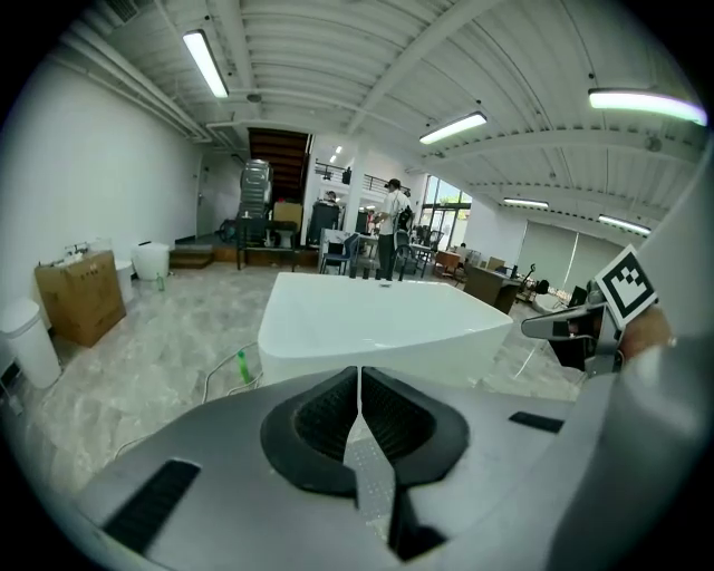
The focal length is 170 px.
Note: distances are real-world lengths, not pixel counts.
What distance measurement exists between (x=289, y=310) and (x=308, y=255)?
270.3 centimetres

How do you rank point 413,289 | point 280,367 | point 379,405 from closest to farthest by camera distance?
point 379,405, point 280,367, point 413,289

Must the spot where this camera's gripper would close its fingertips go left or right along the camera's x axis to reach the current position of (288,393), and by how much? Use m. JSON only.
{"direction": "left", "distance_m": 0.042}

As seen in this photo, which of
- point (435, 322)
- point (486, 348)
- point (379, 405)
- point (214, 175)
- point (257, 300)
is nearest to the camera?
point (379, 405)

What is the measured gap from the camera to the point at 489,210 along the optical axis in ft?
14.535

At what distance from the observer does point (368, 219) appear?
11.516 feet

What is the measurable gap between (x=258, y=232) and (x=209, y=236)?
1.871m

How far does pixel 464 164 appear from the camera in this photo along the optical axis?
2842mm

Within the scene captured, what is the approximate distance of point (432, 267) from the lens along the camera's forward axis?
14.635 ft

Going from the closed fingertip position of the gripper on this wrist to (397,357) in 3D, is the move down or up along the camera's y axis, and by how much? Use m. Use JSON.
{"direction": "down", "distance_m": 0.201}

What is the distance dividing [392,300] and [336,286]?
33.2 cm

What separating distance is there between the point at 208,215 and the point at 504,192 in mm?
7312

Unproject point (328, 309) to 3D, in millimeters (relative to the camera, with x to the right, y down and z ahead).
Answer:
(-124, 109, 705)

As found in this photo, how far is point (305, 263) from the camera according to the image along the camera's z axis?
3180mm

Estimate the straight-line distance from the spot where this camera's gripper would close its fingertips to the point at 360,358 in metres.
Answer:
0.417

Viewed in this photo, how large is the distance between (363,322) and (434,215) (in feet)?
18.949

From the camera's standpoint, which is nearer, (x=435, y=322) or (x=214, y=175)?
(x=435, y=322)

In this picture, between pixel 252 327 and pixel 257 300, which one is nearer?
pixel 252 327

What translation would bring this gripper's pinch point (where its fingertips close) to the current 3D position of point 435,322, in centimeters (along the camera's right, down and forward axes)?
(35.5, 12.8, 62.4)

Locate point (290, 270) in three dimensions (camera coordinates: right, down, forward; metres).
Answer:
(-1.154, -0.234, 2.774)

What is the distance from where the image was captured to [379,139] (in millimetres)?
2774

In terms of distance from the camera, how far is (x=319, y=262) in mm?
3046

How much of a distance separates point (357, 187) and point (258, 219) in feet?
6.264

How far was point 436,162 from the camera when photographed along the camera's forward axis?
292.5 centimetres

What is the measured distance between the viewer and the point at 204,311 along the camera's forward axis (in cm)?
128.2

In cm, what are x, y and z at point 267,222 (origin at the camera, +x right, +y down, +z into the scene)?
(-146.0, -99.5, 243.8)

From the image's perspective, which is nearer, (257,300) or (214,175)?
(257,300)
